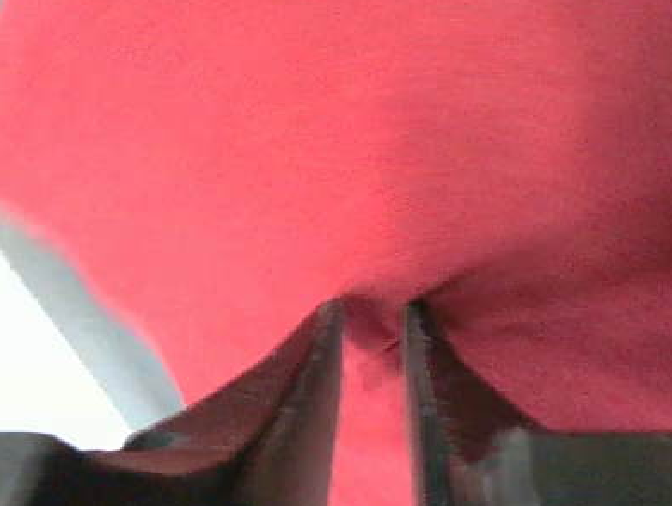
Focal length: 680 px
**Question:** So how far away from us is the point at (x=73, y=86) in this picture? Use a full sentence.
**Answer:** The point at (x=73, y=86) sits 17.0 centimeters from the camera.

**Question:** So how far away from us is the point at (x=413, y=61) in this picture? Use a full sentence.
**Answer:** The point at (x=413, y=61) sits 12.7 centimeters from the camera.

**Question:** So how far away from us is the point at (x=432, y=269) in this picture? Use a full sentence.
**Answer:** The point at (x=432, y=269) sits 15.2 centimeters from the camera.

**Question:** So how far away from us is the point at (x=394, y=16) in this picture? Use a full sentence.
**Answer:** The point at (x=394, y=16) sits 12.4 centimeters from the camera.

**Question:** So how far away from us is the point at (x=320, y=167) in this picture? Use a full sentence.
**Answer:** The point at (x=320, y=167) sits 15.2 centimeters from the camera.

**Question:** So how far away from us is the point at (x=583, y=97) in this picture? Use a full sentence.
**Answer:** The point at (x=583, y=97) sits 11.4 centimeters from the camera.

